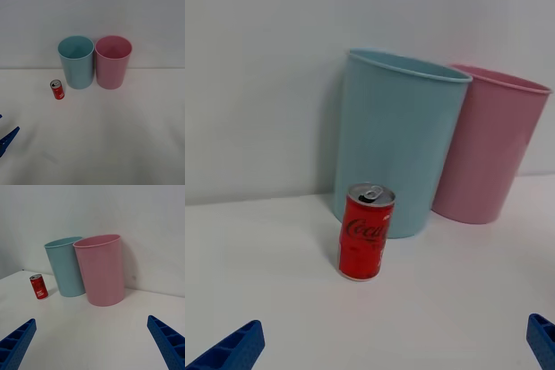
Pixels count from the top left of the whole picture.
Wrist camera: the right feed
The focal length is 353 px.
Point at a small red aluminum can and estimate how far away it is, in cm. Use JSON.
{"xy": [364, 233], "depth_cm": 37.3}
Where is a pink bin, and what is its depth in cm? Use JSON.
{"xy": [490, 144], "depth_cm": 51.6}
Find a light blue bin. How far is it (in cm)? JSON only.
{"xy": [396, 139], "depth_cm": 42.3}
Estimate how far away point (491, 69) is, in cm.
62.8
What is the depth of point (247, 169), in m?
0.495
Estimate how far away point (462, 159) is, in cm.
53.5
